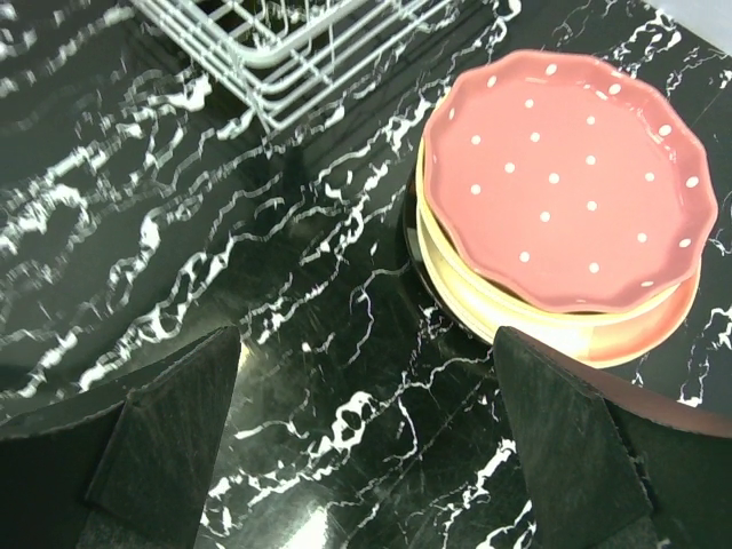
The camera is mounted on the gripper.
Quick one: depth of the point at 134,455 (centimetres)? Answer in JSON.
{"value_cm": 8.4}
Depth reading at the point at 577,132 (centimetres)? Answer in JSON.
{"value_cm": 31.9}
Is the point at 462,237 farther from the camera than the point at 707,324, or is it the other way around? Answer in JSON.
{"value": "point at 707,324"}
Please report the distance between the lens and the point at 269,388. (Unit: centimetres) Answer in JSON.
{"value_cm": 32.6}
